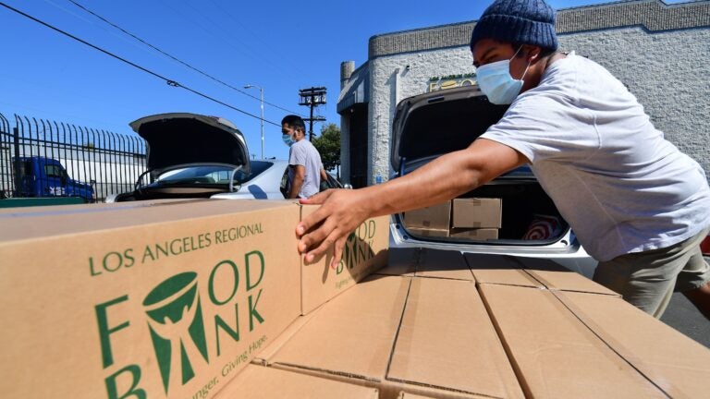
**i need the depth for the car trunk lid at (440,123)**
Depth: 2.924 m.

